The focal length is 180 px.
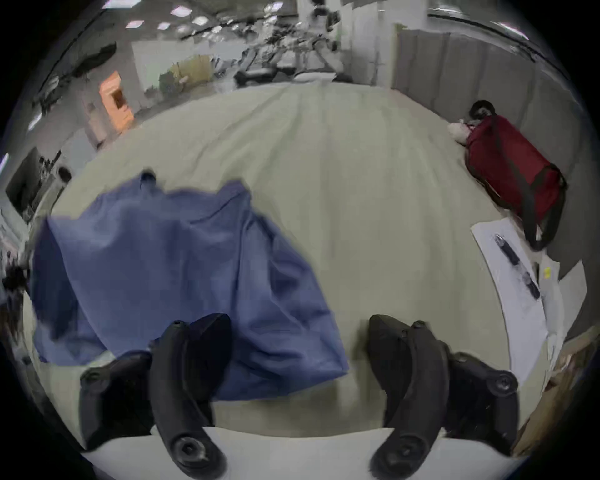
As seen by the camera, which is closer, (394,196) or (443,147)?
(394,196)

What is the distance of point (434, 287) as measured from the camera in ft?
0.35

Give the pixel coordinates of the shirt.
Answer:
[182, 266]

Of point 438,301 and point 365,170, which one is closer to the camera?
point 438,301

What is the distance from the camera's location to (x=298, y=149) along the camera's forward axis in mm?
194

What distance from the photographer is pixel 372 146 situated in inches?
7.90

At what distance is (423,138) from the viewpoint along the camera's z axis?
234 millimetres

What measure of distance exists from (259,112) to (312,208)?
28.3cm

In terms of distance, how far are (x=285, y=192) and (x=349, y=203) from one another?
0.06 meters

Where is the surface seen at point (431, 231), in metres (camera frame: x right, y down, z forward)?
(0.117, -0.008, 0.131)

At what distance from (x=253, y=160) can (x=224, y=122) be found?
0.601 feet

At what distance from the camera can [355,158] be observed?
18.4 cm

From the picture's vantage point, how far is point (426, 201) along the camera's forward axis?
0.15m

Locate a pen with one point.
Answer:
(506, 248)

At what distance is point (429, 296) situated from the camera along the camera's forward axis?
105 mm

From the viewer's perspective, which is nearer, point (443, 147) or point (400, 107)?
point (443, 147)

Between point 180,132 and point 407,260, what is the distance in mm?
446

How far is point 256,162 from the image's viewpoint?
0.18 m

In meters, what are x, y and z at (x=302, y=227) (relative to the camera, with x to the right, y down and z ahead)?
(0.001, -0.010, 0.137)

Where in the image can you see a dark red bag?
[513, 168]
